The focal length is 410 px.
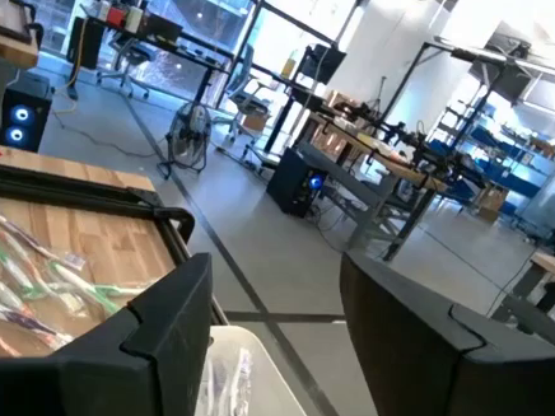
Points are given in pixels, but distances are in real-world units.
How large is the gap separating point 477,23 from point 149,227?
17.273 feet

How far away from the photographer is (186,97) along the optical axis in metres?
4.757

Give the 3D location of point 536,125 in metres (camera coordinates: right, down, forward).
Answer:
(3.294, -1.059, 5.506)

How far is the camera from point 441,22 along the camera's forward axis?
4.970 metres

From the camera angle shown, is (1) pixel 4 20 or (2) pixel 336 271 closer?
(1) pixel 4 20

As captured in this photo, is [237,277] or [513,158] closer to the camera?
[237,277]

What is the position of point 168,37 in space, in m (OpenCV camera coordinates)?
(-1.030, -1.610, 3.816)

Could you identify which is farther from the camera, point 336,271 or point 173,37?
point 173,37

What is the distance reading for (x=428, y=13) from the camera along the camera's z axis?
489.4 centimetres

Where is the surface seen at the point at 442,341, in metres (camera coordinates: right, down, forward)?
(0.025, 0.020, 0.065)

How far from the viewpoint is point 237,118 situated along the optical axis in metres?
4.748

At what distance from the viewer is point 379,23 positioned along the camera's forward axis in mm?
4840

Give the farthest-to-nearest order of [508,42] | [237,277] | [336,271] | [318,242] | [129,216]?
[508,42], [318,242], [336,271], [237,277], [129,216]

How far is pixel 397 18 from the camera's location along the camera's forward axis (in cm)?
485.8

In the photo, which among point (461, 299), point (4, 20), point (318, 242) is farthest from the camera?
point (461, 299)

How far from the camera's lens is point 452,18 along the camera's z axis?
4.914m

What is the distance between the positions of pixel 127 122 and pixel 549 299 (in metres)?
3.587

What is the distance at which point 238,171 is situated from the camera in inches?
162.38

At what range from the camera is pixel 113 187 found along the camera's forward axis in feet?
2.401

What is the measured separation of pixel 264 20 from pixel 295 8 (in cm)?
39.6

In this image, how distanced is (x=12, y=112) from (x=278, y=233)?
193.4 cm

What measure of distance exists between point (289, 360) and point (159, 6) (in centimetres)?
398.2

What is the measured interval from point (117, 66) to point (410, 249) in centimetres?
362.5
